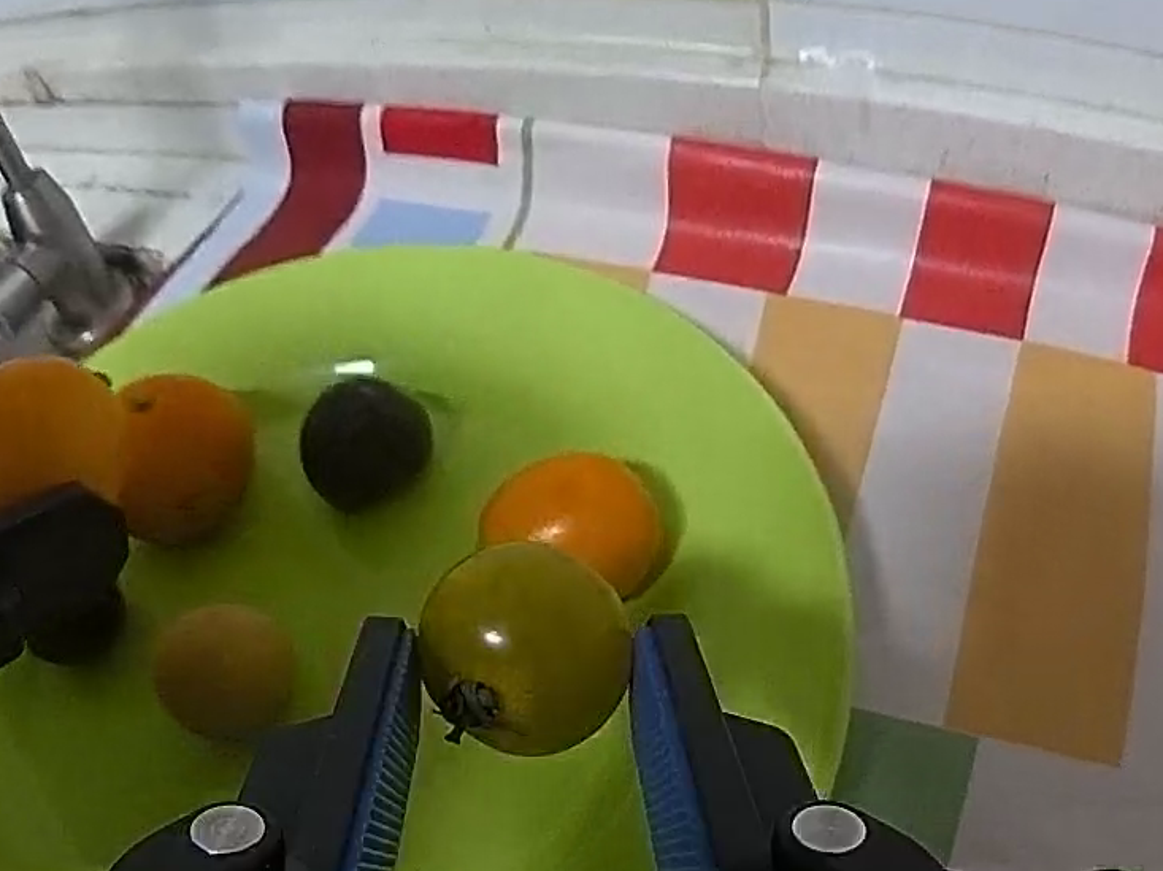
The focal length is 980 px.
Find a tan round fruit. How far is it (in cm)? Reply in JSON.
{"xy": [226, 668], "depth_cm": 17.7}
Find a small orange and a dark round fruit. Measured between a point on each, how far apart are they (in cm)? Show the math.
Small orange: at (186, 459), depth ~ 21.1 cm
Dark round fruit: at (364, 446), depth ~ 21.2 cm
Gap in the image plane ~ 4.1 cm
Depth gap = 21.2 - 21.1 = 0.1 cm
Distance = sqrt(gap in the image plane**2 + depth gap**2) = sqrt(4.1**2 + 0.1**2) = 4.1 cm
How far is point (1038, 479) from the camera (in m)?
0.202
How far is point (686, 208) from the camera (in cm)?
27.3
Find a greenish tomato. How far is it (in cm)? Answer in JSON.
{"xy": [522, 668], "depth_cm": 11.2}
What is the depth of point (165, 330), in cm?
25.9
